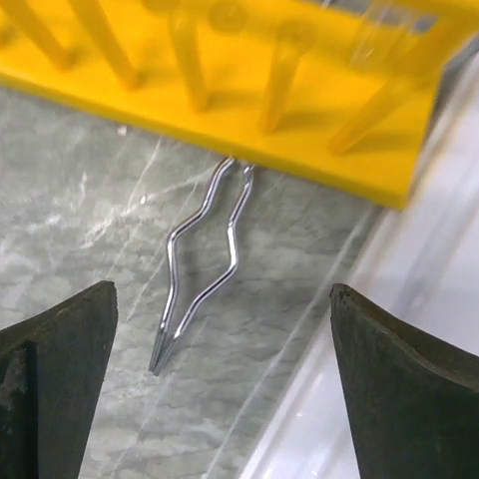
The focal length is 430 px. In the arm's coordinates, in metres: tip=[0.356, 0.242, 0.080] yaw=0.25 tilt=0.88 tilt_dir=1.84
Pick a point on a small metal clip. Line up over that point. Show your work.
Small metal clip: pixel (164, 343)
Going straight down, the gripper lands at: (231, 276)
Gap right in the image: about -0.033 m
Gap up in the image: about -0.034 m
Image right, in the arm's axes = (cos(yaw), sin(yaw)) = (cos(0.25), sin(0.25)) = (0.969, 0.247)
Image up, in the arm's axes = (-sin(yaw), cos(yaw)) = (-0.247, 0.969)
Move = gap right * image right + gap up * image up = -0.033 * (0.969, 0.247) + (-0.034) * (-0.247, 0.969) = (-0.024, -0.041) m
New position = tip + move = (0.356, 0.242) + (-0.024, -0.041) = (0.332, 0.201) m
Length of the move = sqrt((-0.024)^2 + (-0.041)^2) = 0.048 m
Lined up before moving (within 0.02 m)? 0.048 >= 0.02, so no
